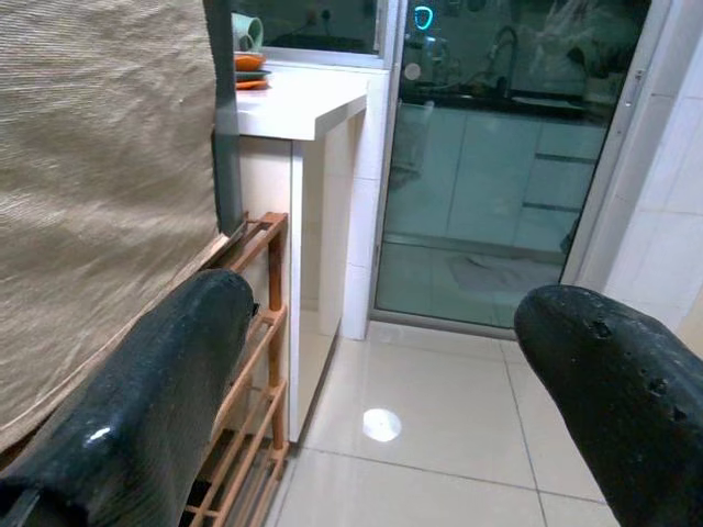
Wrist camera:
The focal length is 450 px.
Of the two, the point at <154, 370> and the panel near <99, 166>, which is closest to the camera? The point at <154, 370> sits closer.
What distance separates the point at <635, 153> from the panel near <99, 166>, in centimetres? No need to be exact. Best guess: 108 cm.
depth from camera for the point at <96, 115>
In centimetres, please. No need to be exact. 30 cm, roughly.
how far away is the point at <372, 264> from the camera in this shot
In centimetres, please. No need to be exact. The camera is 124 cm from the point at <372, 264>.
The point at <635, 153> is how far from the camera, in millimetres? I'd estimate 983 mm.
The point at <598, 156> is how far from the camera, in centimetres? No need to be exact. I'd estimate 115 cm.
